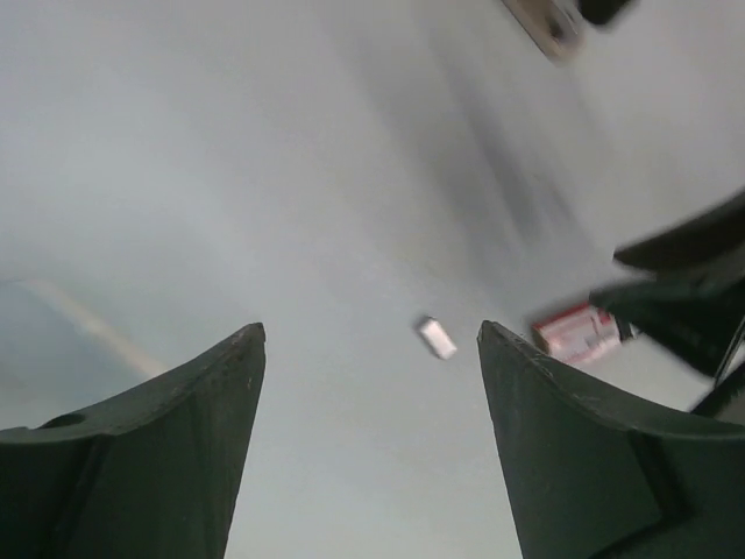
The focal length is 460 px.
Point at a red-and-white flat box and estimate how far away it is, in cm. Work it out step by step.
Pixel: (579, 332)
Opposite edges: (566, 310), (589, 361)
Size in the image = √((589 - 566)² + (361 - 310)²) = 56 px
Real size ≈ 4.3 cm
Distance = focal length × real size / size in the image = 460 × 4.3 / 56 = 35.3 cm
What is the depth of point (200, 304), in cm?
25.4
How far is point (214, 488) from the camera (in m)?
0.10
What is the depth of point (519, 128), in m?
0.32
